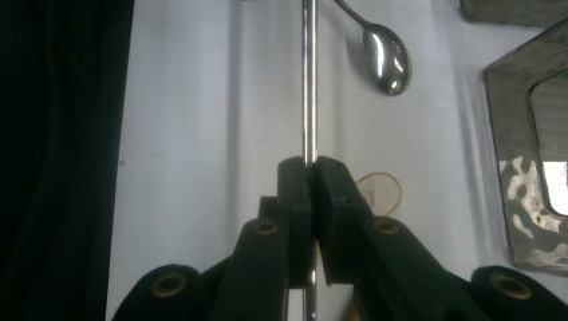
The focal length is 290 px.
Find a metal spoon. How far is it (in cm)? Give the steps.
Location: (387, 58)
Endpoints: (365, 48), (395, 33)
Size in pixels = sqrt((395 - 365)**2 + (48 - 33)**2) = 34 px
True size ~ 2.3 cm
Distance from the camera = focal length * true size / size in pixels = 290 * 2.3 / 34 = 19.6 cm
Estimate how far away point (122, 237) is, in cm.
15.2
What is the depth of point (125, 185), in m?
0.157
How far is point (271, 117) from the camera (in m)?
0.182
